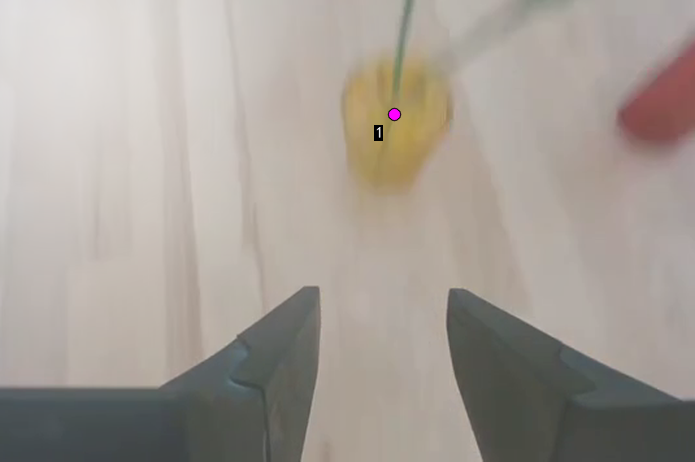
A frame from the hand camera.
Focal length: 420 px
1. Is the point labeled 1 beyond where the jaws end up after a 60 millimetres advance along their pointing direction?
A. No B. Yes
B. Yes
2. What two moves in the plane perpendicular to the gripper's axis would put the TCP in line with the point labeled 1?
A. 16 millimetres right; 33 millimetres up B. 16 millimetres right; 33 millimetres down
A. 16 millimetres right; 33 millimetres up
